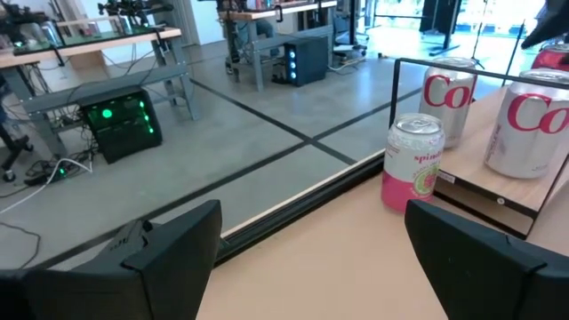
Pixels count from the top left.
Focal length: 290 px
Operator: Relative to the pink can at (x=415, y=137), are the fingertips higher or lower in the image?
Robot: The fingertips are lower in the image.
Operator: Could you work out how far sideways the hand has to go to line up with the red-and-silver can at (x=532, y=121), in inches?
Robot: 10 in right to line up with the red-and-silver can at (x=532, y=121).
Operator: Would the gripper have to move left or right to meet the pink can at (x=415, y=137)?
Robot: Right, I think.
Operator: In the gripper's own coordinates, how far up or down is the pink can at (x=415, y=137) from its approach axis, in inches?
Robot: For the arm to point straight at the pink can at (x=415, y=137), its up/down shift in the tool frame is 1 in down.
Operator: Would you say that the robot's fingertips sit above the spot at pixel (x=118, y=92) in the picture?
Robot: No.
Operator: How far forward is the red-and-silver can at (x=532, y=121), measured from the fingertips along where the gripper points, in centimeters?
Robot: Something like 22 cm.
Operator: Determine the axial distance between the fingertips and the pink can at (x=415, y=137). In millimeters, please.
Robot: Looks like 215 mm.
